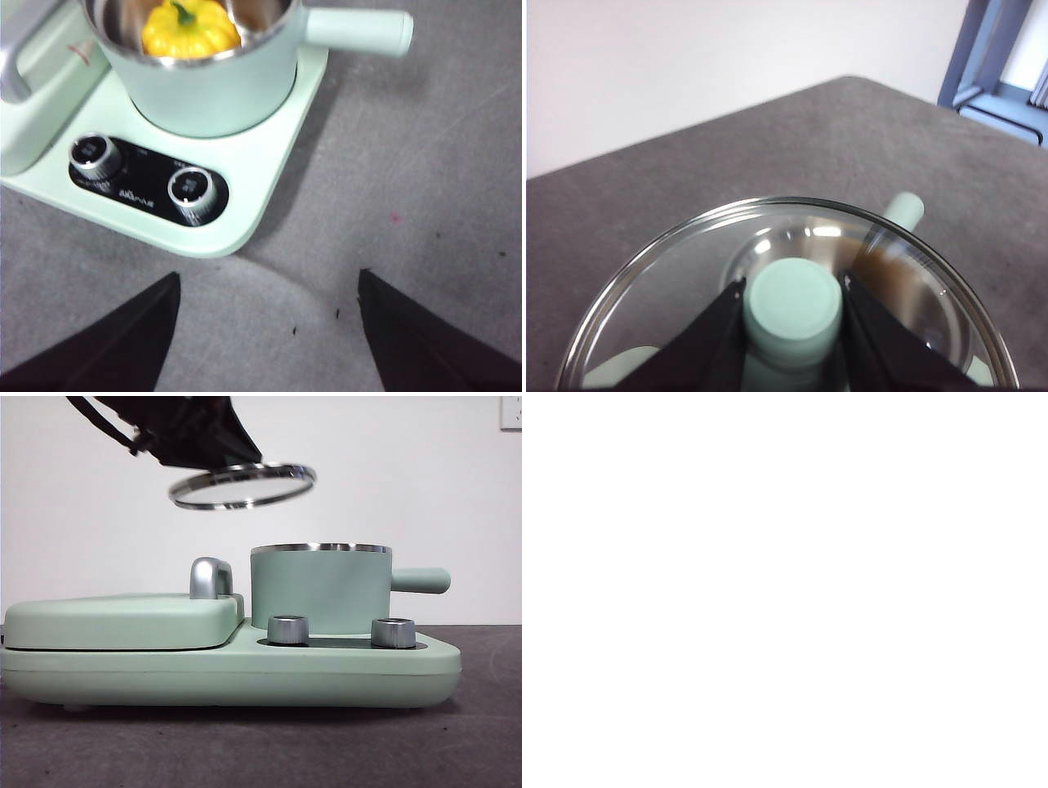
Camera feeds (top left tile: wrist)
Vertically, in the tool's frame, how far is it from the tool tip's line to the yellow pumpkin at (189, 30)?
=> Up by 0.087 m
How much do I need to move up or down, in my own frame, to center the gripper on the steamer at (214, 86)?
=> Up by 0.050 m
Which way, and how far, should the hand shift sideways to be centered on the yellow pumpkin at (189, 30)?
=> Left by 0.062 m
